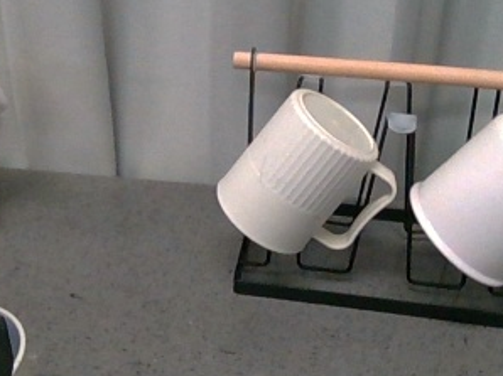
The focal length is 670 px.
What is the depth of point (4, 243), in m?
0.600
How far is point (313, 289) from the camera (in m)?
0.529
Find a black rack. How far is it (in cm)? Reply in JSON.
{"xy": [392, 272], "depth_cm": 55.6}
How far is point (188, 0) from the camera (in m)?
0.591
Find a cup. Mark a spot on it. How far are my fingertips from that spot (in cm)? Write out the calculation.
Where the fingertips would meet: pixel (271, 334), depth ≈ 10.0 cm
Cup: pixel (306, 162), depth ≈ 45.2 cm
Forward = object depth − fingertip depth = 45.2 − 10.0 = 35.2 cm
Right of the fingertips ≈ 5.1 cm
Down from the fingertips ≈ -3.7 cm
Straight-line distance = √(forward² + right² + down²) = √(35.2² + 5.1² + (-3.7)²) = 35.8 cm
